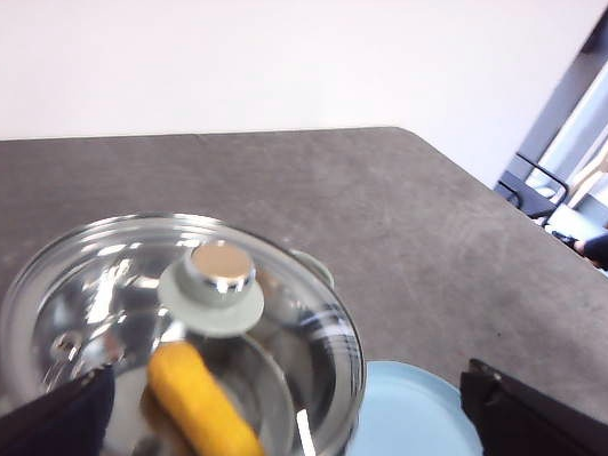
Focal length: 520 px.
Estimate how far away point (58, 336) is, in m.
0.345
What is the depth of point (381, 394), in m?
0.539
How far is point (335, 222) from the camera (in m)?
0.781
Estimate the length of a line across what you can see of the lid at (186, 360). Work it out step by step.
Physical size: about 24.1 cm
Edges: (11, 289), (351, 427)
Size in the image = sqrt((351 - 11)^2 + (427 - 289)^2) = 367 px
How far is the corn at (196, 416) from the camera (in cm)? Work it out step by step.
Physical size: about 4.0 cm
Edges: (180, 428), (225, 397)
Size in the image = sqrt((225 - 180)^2 + (428 - 397)^2) = 55 px
Depth = focal length * physical size / size in the image = 520 * 4.0 / 55 = 37.8 cm
